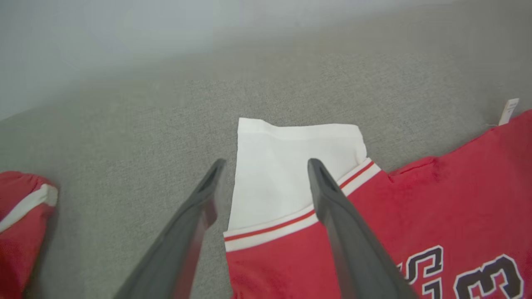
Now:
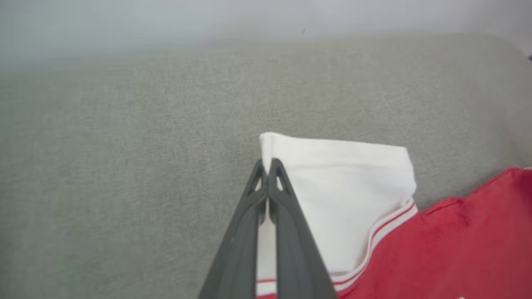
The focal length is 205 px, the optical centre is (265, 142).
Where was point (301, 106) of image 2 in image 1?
[287, 94]
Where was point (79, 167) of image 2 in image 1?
[121, 159]
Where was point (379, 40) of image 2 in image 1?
[363, 23]
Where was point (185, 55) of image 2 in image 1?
[190, 63]
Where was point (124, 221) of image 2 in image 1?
[155, 194]
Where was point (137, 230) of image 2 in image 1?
[165, 199]
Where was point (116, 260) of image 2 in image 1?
[152, 221]
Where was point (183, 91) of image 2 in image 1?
[191, 94]
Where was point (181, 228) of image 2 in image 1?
hidden
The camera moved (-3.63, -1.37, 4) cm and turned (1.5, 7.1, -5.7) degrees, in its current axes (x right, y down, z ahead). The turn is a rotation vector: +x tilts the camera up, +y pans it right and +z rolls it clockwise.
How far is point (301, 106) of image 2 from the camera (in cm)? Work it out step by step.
In image 1: (287, 94)
Lens distortion: small
Without the rotation = (287, 94) rotated by (-1.5, -7.1, 5.7) degrees = (266, 101)
Shift in x = 266 - 301 = -35 px
Pixels from centre = 266 - 265 = 1 px
Depth = (focal length * move right - pixels from centre * move ahead) / shift = (205 * (-3.63) - 1 * 4) / (-35) = (-744.15 - 4) / (-35) = -748.15 / (-35) = 21.4 cm
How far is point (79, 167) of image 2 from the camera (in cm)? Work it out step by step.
In image 1: (121, 159)
Lens distortion: too large to triangulate
Depth: about 16.1 cm
